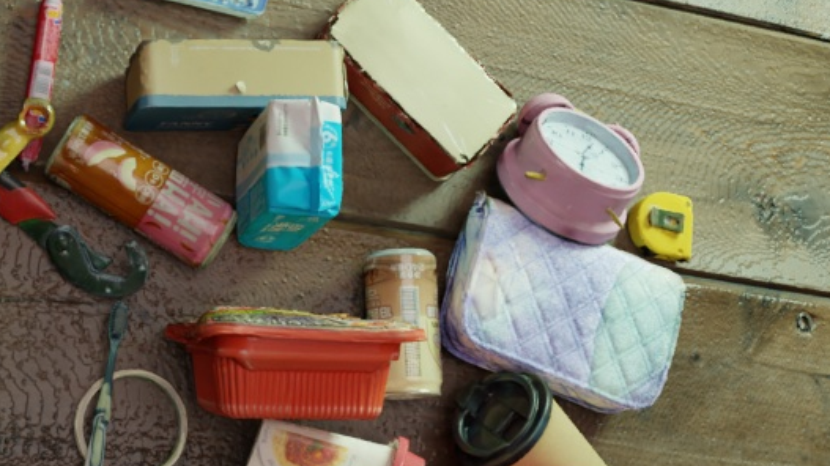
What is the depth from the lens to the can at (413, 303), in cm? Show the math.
Edges: (399, 247), (406, 400)
Actual span parallel to the image plane ~ 12.2 cm
Span in pixels = sqrt((406 - 399)**2 + (400 - 247)**2) = 153 px
Focal length ~ 1450 px
Distance from the camera = focal length * actual span / span in pixels = 1450 * 12.2 / 153 = 115.6 cm
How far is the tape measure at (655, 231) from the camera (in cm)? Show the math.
Edges: (659, 191), (659, 260)
Actual span parallel to the image plane ~ 6.0 cm
Span in pixels = 260 - 191 = 69 px
Distance from the camera = focal length * actual span / span in pixels = 1450 * 6.0 / 69 = 126.1 cm
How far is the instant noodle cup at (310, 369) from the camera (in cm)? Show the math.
Edges: (165, 335), (424, 335)
Actual span parallel to the image plane ~ 19.1 cm
Span in pixels = 424 - 165 = 259 px
Distance from the camera = focal length * actual span / span in pixels = 1450 * 19.1 / 259 = 106.9 cm
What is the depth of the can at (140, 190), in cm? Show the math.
Edges: (59, 141), (225, 243)
Actual span parallel to the image plane ~ 15.1 cm
Span in pixels = sqrt((225 - 59)**2 + (243 - 141)**2) = 195 px
Distance from the camera = focal length * actual span / span in pixels = 1450 * 15.1 / 195 = 112.3 cm
